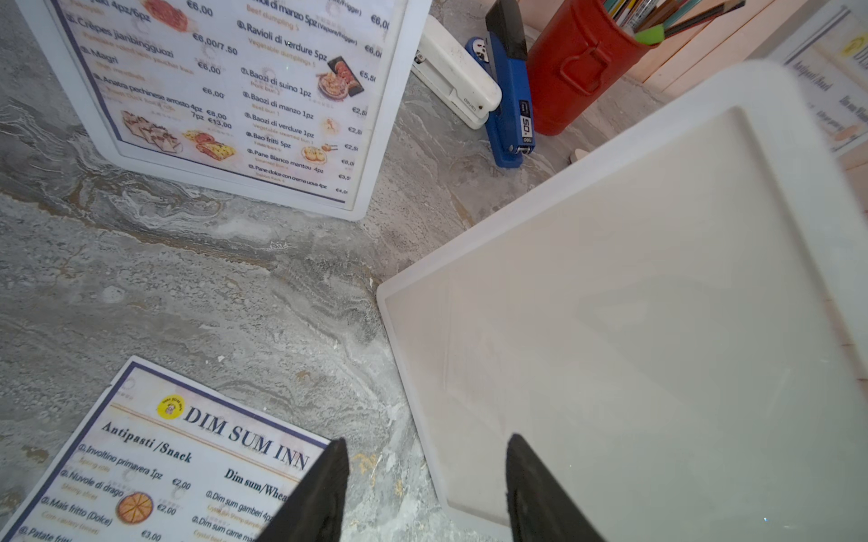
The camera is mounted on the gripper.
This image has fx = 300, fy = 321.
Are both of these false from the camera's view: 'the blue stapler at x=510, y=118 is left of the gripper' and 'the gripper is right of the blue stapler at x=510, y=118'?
yes
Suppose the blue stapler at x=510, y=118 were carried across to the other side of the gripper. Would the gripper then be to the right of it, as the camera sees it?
yes
